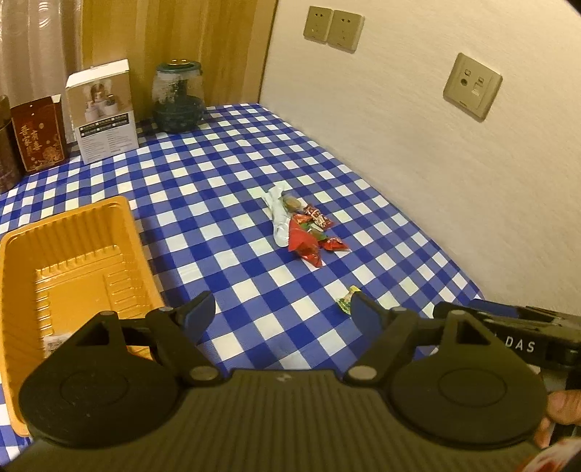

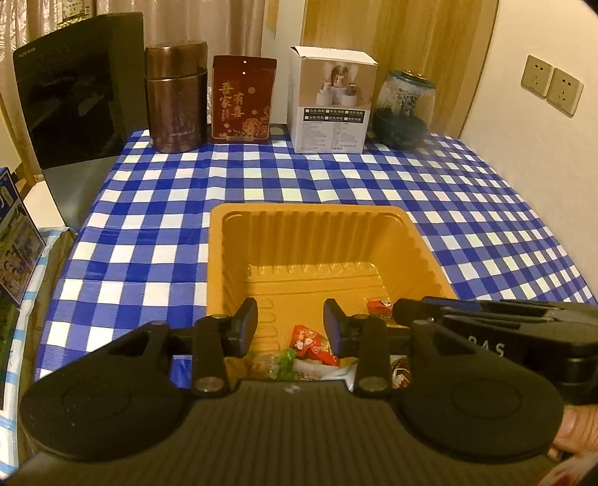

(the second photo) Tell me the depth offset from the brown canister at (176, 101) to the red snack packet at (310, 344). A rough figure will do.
Depth difference is -171 mm.
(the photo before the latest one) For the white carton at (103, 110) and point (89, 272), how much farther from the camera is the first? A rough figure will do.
Looks like 103 mm.
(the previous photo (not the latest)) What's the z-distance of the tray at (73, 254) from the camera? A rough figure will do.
I'd estimate 303 mm.
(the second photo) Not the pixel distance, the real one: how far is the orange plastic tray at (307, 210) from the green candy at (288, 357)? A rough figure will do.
My estimate is 143 mm.
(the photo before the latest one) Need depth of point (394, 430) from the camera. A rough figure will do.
Around 39 mm.
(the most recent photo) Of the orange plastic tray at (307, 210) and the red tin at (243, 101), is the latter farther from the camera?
Yes.
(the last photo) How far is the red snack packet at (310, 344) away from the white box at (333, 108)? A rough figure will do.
Just about 380 mm.
